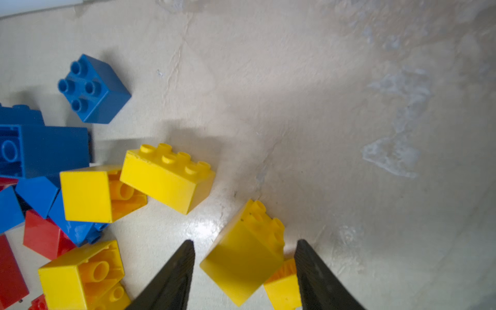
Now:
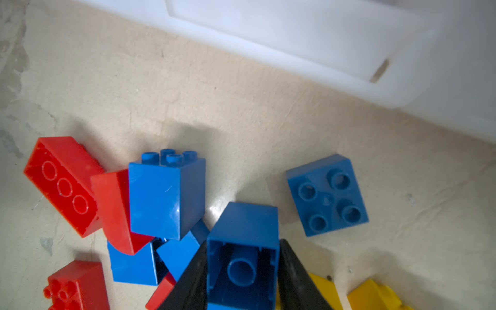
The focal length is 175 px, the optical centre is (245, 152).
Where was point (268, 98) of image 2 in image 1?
[59, 46]
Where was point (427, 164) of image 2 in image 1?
[158, 43]
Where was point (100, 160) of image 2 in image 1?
out of view
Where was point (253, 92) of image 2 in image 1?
[50, 47]
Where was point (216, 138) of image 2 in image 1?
[40, 91]
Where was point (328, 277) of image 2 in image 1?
hidden
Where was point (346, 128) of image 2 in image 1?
[106, 43]
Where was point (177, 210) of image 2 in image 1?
out of view
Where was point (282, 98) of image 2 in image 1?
[66, 42]
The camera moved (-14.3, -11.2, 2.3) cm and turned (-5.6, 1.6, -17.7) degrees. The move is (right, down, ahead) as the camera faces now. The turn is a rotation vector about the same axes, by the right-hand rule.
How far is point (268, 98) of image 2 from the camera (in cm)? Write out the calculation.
Same point in image 1: (59, 46)
Lens distortion: small, but non-square pixels can throw off triangulation
Estimated depth ≈ 11.1 cm
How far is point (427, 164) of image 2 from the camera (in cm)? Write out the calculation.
Same point in image 1: (158, 43)
Lens distortion: small, but non-square pixels can throw off triangulation
Estimated depth ≈ 9.8 cm
